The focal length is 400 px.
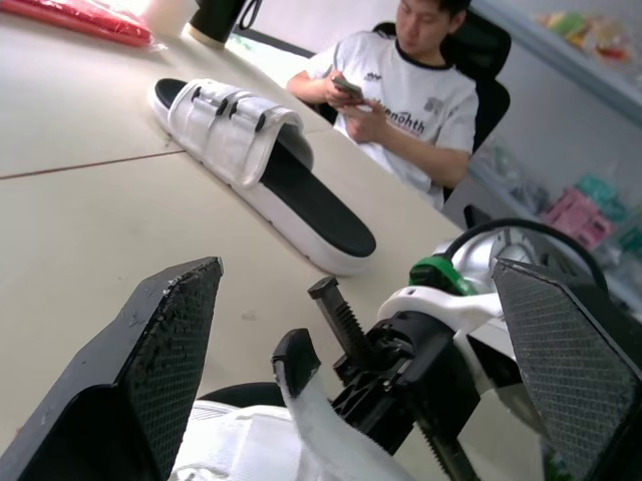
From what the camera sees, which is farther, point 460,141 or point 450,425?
point 460,141

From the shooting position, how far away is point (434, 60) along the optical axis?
1031 mm

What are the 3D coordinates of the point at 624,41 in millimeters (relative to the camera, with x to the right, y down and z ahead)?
(843, -557, 1075)

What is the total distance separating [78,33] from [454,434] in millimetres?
495

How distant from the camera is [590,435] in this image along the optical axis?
0.066 m

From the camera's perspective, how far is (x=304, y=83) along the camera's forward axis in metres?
0.960

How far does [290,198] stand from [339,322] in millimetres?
168

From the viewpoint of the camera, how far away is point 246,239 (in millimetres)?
308

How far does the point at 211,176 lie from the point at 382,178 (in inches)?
12.88

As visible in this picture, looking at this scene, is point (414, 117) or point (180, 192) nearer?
point (180, 192)

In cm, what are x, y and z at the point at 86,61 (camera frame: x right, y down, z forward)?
(-22.3, -17.3, 37.2)

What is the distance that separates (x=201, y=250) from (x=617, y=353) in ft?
0.806

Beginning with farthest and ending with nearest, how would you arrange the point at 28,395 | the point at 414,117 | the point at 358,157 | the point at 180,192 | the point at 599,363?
the point at 414,117 → the point at 358,157 → the point at 180,192 → the point at 28,395 → the point at 599,363

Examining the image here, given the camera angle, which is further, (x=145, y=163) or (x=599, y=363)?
(x=145, y=163)

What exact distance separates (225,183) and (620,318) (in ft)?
1.045

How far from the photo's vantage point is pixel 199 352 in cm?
8.6

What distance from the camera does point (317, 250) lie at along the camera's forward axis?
1.068 feet

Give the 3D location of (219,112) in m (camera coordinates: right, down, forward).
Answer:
(-0.086, -0.109, 0.332)

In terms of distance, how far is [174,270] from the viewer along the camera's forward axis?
8.5 centimetres

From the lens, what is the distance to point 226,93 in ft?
1.102

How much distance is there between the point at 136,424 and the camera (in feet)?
0.198

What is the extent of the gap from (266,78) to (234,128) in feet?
1.228

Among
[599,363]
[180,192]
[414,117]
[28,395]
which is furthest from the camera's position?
[414,117]
